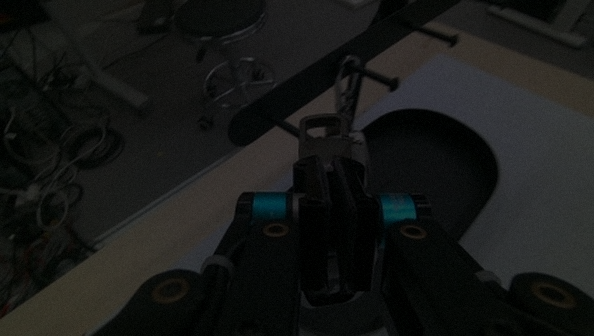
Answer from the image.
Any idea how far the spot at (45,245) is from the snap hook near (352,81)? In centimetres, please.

124.8

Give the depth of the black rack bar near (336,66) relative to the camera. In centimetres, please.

19.8

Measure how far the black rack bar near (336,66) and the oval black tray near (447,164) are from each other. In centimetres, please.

24.0

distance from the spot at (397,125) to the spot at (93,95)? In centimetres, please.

158.2

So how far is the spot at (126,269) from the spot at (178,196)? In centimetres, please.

9.9

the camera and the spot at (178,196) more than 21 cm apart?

yes

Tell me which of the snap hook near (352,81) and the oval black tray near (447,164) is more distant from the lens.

oval black tray

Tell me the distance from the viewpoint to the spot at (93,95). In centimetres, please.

147.2

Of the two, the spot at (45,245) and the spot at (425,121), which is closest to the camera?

spot at (425,121)

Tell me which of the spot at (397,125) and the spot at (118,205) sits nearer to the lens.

spot at (397,125)

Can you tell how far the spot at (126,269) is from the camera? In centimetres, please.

33.2

